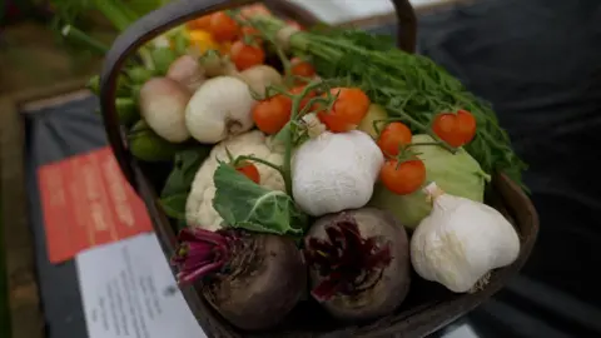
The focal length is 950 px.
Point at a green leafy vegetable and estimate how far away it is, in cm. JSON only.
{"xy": [402, 85], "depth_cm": 71.3}
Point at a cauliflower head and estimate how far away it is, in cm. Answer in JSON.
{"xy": [209, 167], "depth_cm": 71.4}
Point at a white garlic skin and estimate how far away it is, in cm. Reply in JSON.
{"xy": [462, 243], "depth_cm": 58.6}
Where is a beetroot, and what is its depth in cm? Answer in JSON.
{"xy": [243, 274], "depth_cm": 57.7}
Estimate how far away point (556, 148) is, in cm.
89.5
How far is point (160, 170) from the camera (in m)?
0.777
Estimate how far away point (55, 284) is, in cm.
78.1
